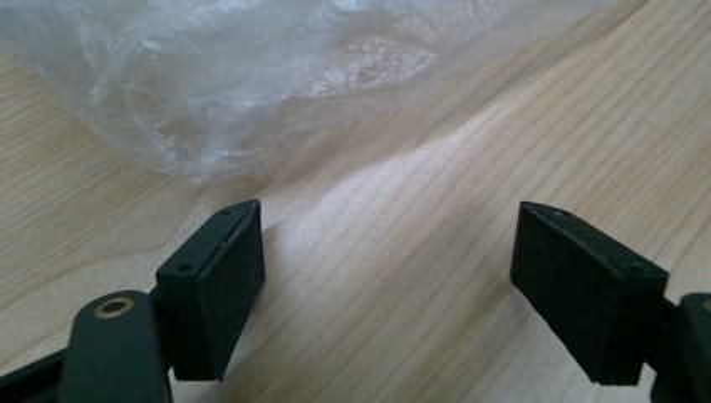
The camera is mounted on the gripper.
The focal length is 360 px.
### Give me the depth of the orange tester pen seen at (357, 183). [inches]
Not in this picture

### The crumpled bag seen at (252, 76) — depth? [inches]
4 inches

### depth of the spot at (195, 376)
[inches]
3 inches

